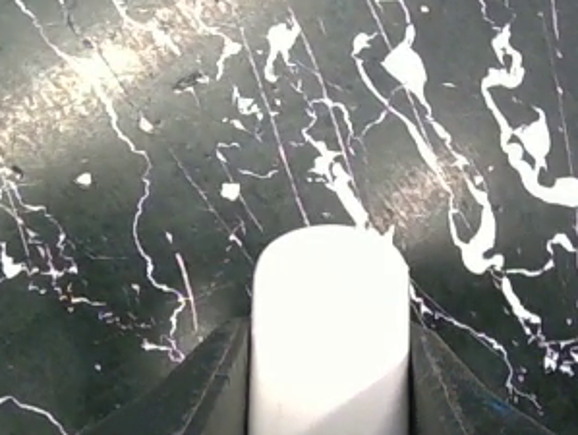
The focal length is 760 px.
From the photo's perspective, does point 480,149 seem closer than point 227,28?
No

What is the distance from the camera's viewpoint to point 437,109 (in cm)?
28.7

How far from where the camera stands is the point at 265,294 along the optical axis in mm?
130

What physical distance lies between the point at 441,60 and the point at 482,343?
0.112 meters

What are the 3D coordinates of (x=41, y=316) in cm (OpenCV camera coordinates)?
(-8.2, 3.3, 25.5)

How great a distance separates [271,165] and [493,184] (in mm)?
90

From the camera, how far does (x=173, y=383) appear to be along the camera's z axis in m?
0.108

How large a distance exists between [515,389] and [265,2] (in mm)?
181

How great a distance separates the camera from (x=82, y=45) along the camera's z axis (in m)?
0.253

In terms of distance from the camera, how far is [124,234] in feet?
0.854

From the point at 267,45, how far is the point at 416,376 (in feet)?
0.563

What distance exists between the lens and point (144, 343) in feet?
0.866

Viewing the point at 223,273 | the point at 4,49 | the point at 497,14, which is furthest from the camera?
the point at 497,14

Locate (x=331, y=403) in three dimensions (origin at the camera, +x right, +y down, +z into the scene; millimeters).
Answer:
(7, 31, 124)

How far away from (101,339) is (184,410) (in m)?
0.171

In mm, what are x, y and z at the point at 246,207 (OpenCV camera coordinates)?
(-15, -3, 270)

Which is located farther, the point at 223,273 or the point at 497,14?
the point at 497,14

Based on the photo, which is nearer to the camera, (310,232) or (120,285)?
(310,232)

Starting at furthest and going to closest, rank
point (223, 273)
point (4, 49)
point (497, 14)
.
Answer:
point (497, 14) > point (223, 273) > point (4, 49)

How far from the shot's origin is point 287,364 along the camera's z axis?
0.413 ft

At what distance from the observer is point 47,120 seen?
9.90 inches

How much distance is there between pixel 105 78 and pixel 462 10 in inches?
5.29

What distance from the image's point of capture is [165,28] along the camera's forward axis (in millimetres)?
259
